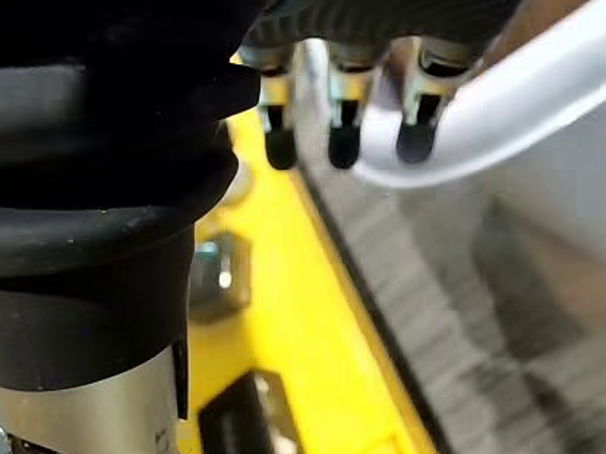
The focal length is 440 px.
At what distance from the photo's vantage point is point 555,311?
22.07 inches

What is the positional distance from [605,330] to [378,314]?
300 millimetres

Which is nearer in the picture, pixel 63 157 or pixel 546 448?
pixel 63 157

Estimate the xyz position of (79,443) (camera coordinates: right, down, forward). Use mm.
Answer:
(-34, 33, 67)

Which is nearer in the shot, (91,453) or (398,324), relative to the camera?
(91,453)

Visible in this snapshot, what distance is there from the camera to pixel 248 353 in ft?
1.957

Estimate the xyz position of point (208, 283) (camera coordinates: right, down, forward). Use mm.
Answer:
(-126, 76, 597)

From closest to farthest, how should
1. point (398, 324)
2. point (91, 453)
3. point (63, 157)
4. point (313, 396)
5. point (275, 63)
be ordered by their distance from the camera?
point (63, 157)
point (91, 453)
point (275, 63)
point (313, 396)
point (398, 324)

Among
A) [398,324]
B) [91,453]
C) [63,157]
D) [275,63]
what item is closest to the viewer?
[63,157]

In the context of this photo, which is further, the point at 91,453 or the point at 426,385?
the point at 426,385

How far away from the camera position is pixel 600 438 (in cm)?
49.2

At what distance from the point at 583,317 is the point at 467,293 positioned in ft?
0.464

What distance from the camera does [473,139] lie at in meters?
0.164

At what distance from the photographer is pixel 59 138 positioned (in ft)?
0.152

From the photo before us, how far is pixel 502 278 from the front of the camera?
61.4 cm

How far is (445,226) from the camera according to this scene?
0.696 m

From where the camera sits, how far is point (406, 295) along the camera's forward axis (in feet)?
2.302

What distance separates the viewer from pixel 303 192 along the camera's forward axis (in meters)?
0.681

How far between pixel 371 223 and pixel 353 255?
6.5 cm

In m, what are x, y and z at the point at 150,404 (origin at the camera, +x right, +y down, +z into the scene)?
(-0.025, 0.029, 0.073)

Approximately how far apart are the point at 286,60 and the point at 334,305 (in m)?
0.455

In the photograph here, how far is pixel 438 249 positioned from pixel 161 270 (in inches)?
26.31

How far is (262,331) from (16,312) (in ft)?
1.823
